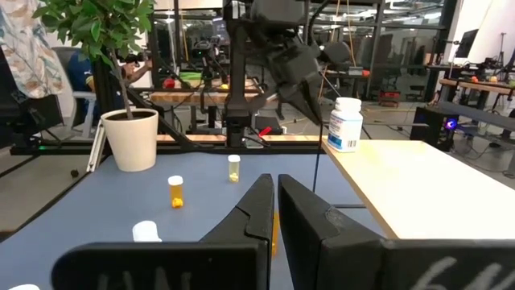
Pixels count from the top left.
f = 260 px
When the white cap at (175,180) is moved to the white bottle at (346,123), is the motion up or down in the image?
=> up
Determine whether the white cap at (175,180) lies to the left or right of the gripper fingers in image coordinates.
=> left
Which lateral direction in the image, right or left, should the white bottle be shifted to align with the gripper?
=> left
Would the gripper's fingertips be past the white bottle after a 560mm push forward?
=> yes
